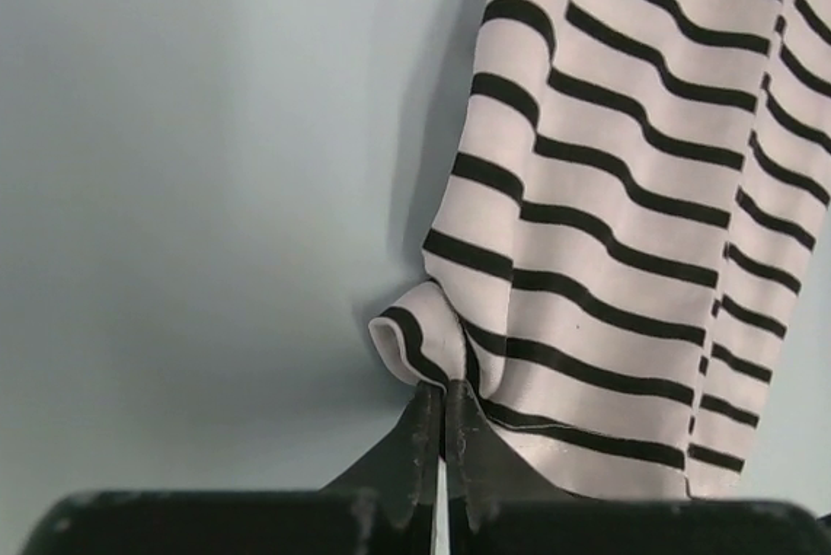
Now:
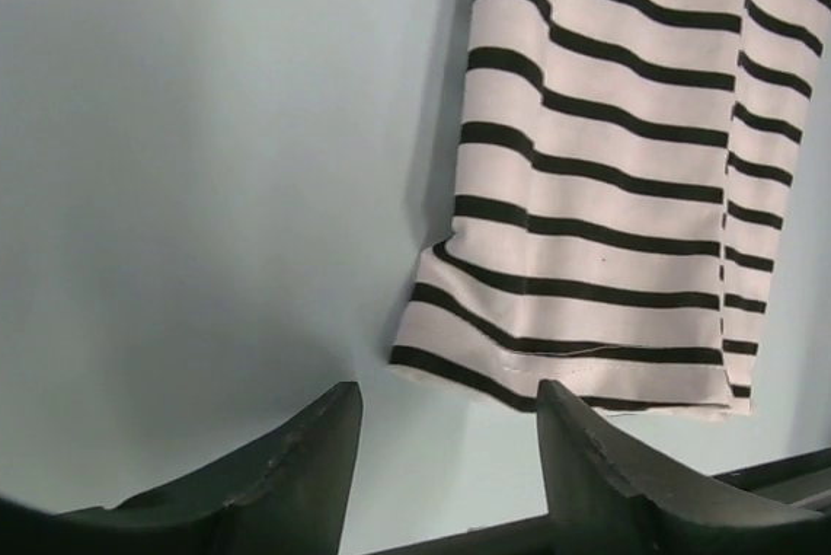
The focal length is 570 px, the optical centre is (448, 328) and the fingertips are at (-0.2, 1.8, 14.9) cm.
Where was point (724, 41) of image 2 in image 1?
[735, 118]
